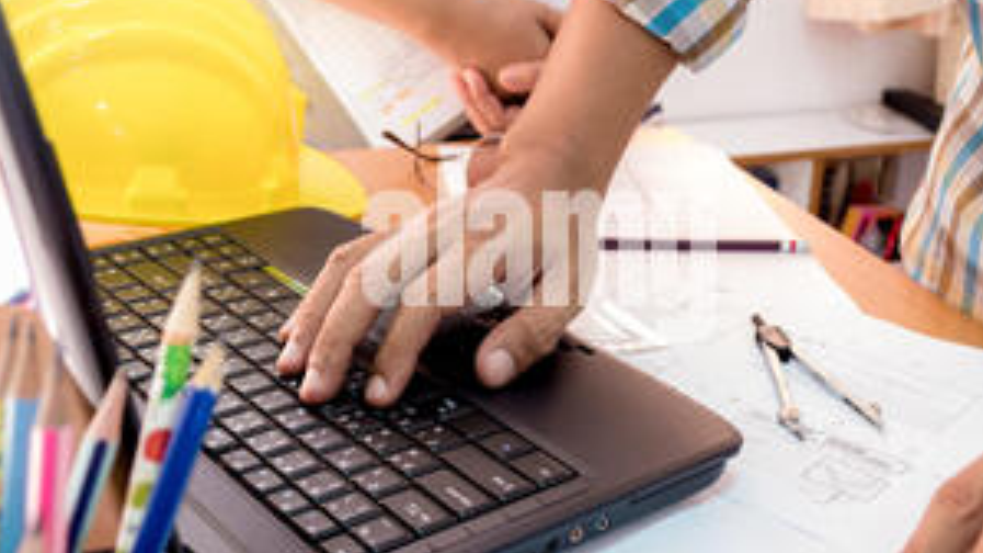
Operator: From where this photo was taken, how far away is the surface at [116, 8]? (Unit: m) Leave out the unit.
Robot: 0.985
Operator: what is distance of the colored pencil at [159, 416] to the camera
(Unit: m) Leave out the unit.
Robot: 0.445
Operator: I want to know how far the surface at [626, 8] is from the camera. (Unit: m) Leave out the unit.
Robot: 0.900
Operator: In terms of depth, which comes first from the camera: the blue pencil at [152, 528] or the surface at [557, 179]?
Robot: blue pencil at [152, 528]
